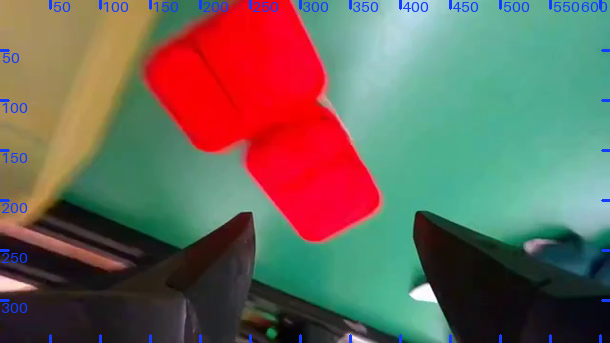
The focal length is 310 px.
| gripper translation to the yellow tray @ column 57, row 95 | left 7 inches, up 1 inch, forward 4 inches |
